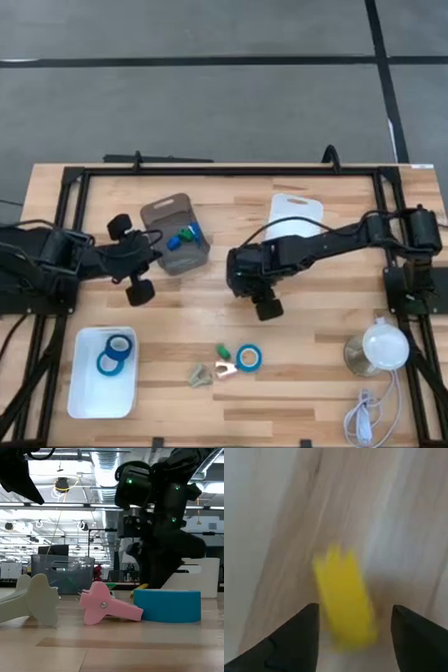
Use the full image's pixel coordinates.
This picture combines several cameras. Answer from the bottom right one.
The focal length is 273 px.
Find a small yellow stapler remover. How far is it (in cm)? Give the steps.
Position in the image: (344, 603)
Edge pixels: (329, 547), (360, 649)
Size in pixels = sqrt((360 - 329)**2 + (649 - 547)**2) = 107 px
Actual size ~ 4.5 cm
Depth = focal length * actual size / size in pixels = 273 * 4.5 / 107 = 11.5 cm
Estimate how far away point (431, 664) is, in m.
0.071
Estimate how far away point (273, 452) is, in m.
0.118
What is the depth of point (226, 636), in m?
0.121
